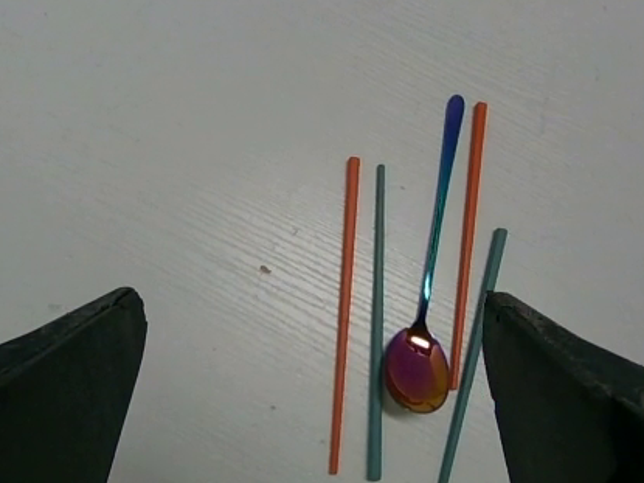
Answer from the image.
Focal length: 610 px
* **the red-bowled spoon located at (418,368) L/R of the fingertips:** Right
* **forward distance from the jaw tips along the gripper's axis to the red-bowled spoon located at (418,368):** 7.6 centimeters
